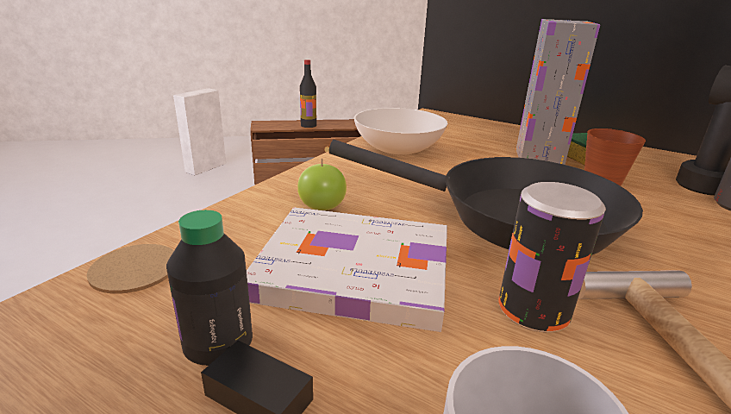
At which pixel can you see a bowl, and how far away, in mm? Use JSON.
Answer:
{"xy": [400, 124], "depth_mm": 893}

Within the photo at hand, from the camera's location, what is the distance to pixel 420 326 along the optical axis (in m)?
0.395

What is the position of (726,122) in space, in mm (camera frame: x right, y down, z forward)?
(536, -126, 661)

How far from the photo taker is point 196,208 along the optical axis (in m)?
2.406

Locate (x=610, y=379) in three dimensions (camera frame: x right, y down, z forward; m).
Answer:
(0.195, 0.137, 0.354)

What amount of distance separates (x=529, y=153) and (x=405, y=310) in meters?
0.503

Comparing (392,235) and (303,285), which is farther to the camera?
(392,235)

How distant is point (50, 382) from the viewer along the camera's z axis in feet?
1.084

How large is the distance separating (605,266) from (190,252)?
437 mm

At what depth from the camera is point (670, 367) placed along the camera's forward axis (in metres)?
0.367

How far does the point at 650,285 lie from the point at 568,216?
6.59 inches

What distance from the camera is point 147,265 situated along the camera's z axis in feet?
1.517

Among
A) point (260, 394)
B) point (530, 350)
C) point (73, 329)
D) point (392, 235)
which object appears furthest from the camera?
point (392, 235)

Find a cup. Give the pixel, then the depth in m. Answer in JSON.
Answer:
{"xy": [611, 153], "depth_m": 0.680}

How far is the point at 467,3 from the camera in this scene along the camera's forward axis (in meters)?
0.982

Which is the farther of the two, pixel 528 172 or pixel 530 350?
pixel 528 172

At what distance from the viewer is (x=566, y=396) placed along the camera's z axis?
25.4 centimetres

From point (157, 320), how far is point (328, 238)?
0.602 feet

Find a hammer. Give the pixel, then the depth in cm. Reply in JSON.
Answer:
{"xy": [665, 318], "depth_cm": 39.0}

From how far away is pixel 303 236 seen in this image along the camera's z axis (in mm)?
487

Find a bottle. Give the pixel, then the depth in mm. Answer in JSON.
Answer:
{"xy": [209, 288], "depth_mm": 319}
